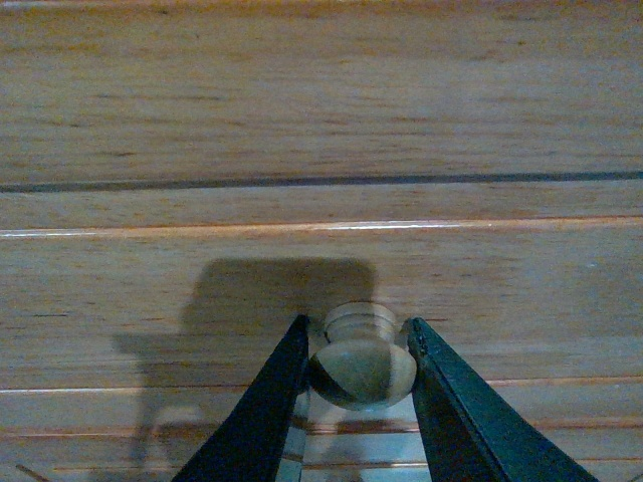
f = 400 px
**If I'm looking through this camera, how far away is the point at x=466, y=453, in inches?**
The point at x=466, y=453 is at a depth of 2.7 inches.

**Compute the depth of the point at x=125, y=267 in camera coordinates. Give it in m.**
The point at x=125, y=267 has a depth from the camera of 0.086 metres.

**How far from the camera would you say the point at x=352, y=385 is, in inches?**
The point at x=352, y=385 appears at a camera distance of 3.3 inches.

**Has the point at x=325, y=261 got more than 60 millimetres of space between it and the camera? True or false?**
true

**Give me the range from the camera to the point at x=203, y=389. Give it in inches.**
The point at x=203, y=389 has a depth from the camera of 5.1 inches.

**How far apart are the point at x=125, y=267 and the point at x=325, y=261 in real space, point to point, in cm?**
Taking depth into account, the point at x=125, y=267 and the point at x=325, y=261 are 4.3 centimetres apart.

